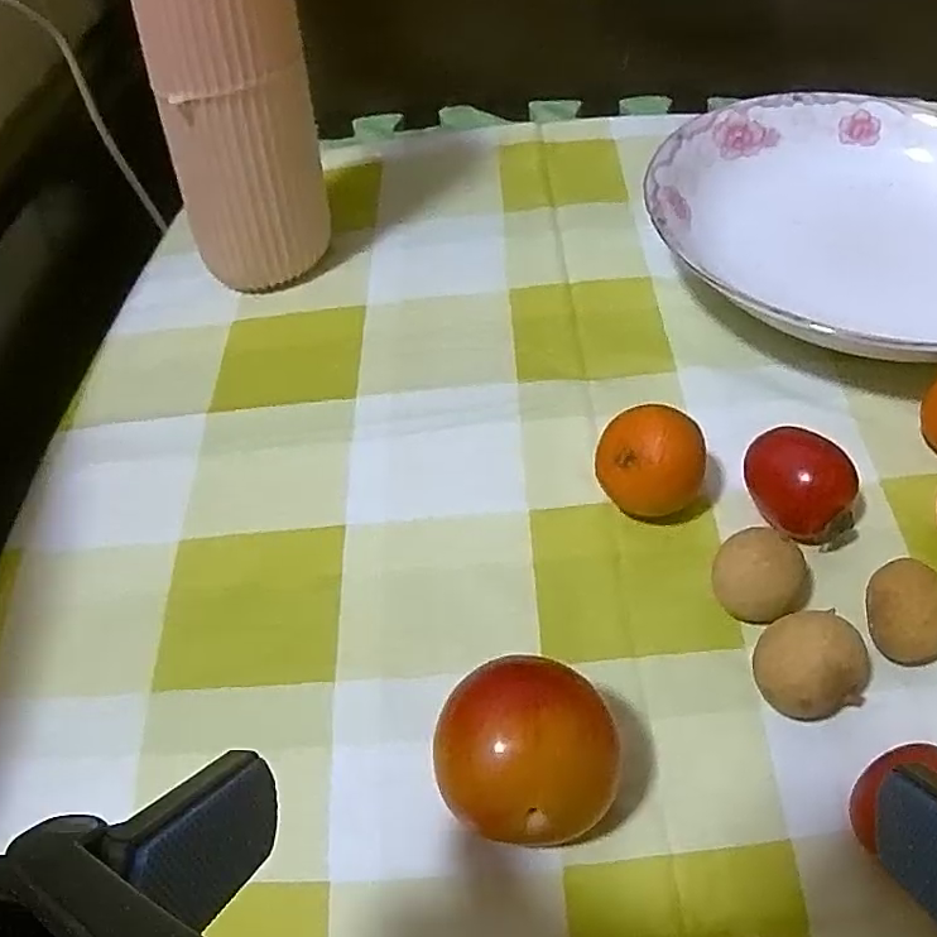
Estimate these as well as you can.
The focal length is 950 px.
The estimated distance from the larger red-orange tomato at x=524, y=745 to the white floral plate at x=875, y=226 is 28.2 centimeters.
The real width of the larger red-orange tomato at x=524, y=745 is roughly 4.1 centimeters.
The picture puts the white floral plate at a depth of 36.8 centimeters.
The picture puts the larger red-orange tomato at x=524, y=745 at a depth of 19.8 centimeters.
